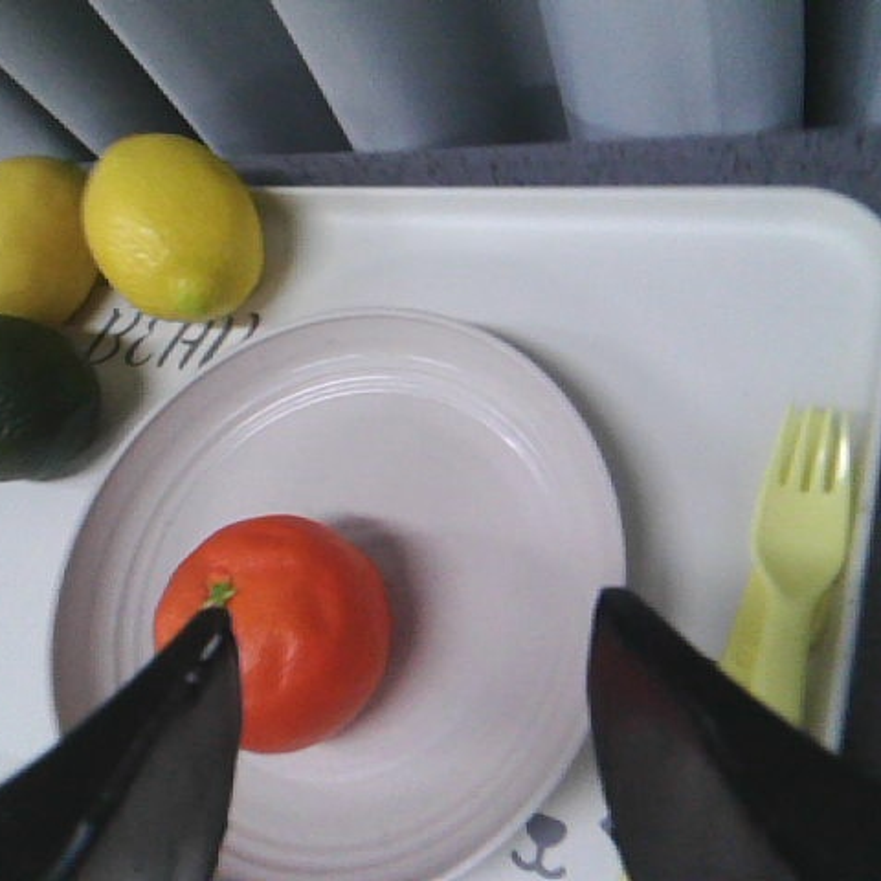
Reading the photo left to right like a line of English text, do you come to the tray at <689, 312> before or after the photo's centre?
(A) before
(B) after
(B)
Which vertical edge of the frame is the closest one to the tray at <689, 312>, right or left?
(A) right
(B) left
(A)
